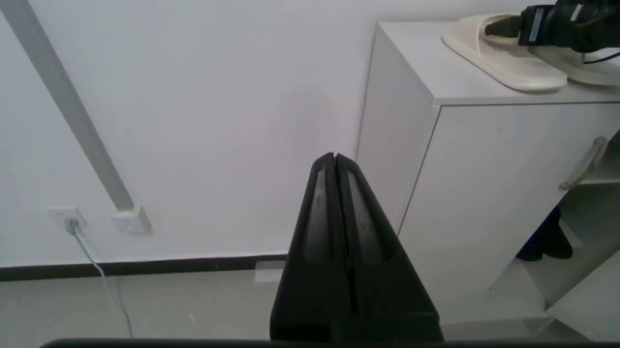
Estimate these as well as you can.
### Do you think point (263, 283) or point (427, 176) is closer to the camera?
point (427, 176)

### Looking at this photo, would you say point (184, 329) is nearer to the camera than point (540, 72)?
no

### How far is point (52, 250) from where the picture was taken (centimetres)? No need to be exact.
around 96 centimeters

